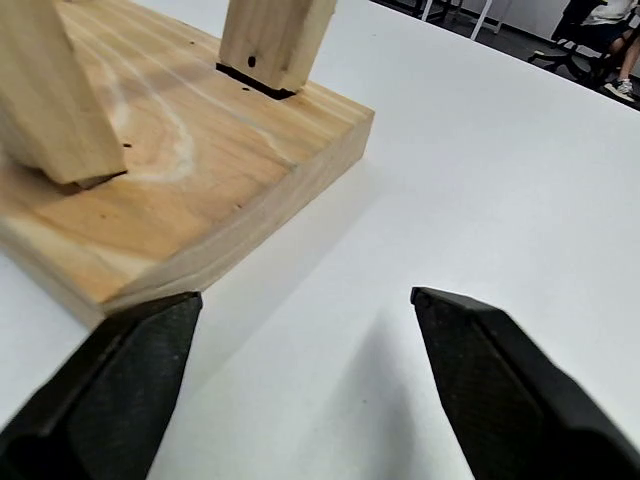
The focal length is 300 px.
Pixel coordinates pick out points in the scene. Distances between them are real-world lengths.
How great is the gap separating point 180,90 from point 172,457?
6.39 inches

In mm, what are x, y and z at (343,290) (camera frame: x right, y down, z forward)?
(12, 10, 127)

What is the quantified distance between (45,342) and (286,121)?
13.4 cm

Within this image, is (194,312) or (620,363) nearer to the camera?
(194,312)

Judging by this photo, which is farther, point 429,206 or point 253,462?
point 429,206

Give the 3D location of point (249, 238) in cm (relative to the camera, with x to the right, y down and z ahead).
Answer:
(-2.7, -1.2, 12.5)

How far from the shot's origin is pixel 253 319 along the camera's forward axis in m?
0.11

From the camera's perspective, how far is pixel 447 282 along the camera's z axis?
0.14 m

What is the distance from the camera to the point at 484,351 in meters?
0.06

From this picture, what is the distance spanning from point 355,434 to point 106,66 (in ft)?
0.69

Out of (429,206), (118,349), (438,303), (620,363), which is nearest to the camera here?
(118,349)

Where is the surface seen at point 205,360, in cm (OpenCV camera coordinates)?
(-3.6, 3.1, 10.2)

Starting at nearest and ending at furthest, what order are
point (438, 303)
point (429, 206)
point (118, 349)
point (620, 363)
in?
point (118, 349) → point (438, 303) → point (620, 363) → point (429, 206)

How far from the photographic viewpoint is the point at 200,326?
10.8 cm

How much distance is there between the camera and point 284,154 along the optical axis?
5.28 inches

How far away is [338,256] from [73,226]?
96 millimetres

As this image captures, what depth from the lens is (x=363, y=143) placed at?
0.18m

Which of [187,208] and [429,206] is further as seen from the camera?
[429,206]

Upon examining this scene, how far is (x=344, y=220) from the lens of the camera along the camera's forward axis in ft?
0.50

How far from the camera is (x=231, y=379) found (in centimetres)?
9.9

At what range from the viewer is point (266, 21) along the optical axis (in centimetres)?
15.1

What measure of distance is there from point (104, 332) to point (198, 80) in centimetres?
15.5

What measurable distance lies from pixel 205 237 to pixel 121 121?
2.93 inches
